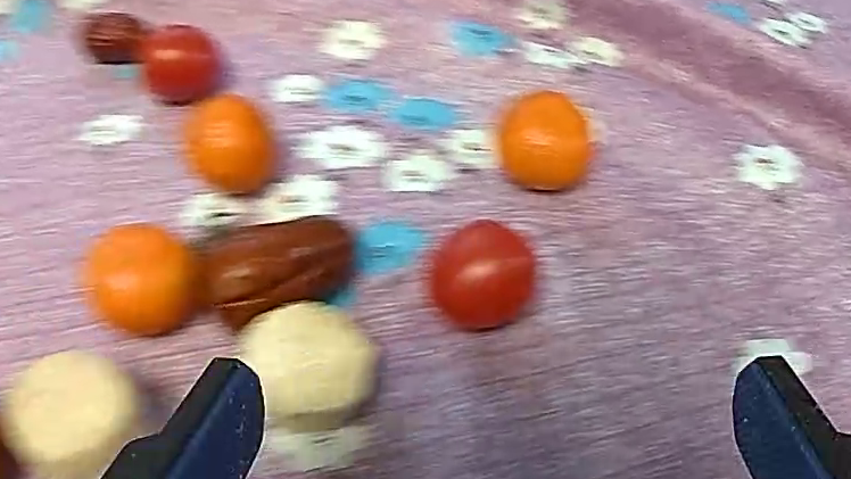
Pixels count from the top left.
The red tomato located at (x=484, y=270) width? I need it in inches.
roughly 1.1 inches

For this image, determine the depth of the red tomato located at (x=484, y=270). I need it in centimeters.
roughly 18.7 centimeters

